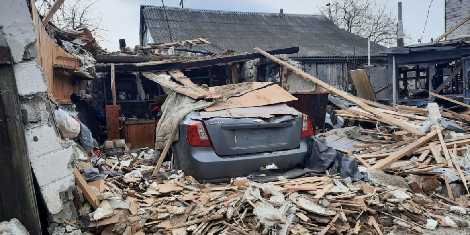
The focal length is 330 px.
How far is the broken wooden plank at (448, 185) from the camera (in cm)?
446.1
